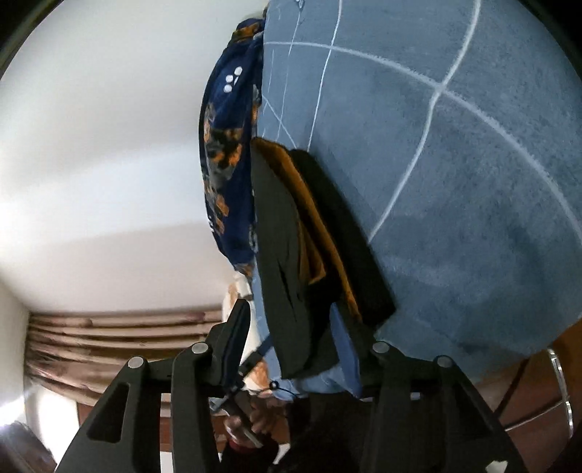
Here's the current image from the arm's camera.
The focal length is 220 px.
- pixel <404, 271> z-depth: 11 cm
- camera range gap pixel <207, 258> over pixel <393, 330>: 96 cm
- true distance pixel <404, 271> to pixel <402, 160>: 6 cm
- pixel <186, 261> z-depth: 106 cm
